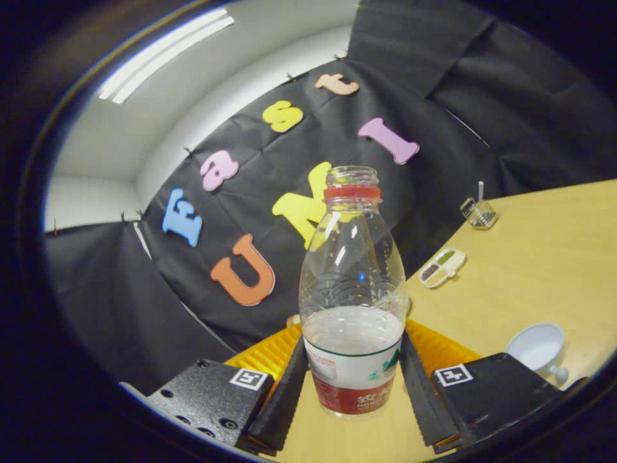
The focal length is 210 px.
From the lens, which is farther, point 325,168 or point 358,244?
point 325,168

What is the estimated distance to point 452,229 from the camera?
721mm

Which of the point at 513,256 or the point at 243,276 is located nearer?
the point at 513,256

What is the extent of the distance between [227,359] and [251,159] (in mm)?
1111

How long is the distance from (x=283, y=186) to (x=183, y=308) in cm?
85.4

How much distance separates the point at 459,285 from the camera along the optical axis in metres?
0.420

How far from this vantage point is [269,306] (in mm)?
858

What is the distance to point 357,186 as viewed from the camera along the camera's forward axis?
0.097 m

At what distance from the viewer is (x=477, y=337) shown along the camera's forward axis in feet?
0.754

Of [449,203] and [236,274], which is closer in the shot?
[449,203]

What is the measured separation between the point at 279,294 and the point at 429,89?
53.85 inches

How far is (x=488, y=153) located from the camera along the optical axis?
0.681m

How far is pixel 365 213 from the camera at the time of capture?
0.327ft

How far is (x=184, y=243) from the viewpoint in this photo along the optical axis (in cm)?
100.3

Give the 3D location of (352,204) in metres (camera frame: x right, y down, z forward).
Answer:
(0.021, -0.015, 0.100)

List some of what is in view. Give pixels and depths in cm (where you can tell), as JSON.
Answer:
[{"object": "uncapped bottle", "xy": [352, 302], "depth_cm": 9.0}, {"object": "small glass jar", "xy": [479, 213]}, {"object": "white cup", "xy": [538, 348]}, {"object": "little white dish", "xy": [442, 266], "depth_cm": 54.8}, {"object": "wooden table", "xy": [563, 258]}, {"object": "ceiling light", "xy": [165, 54]}]

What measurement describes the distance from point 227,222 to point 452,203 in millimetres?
1014

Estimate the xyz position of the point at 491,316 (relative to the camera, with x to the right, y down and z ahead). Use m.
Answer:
(0.322, 0.178, 0.243)
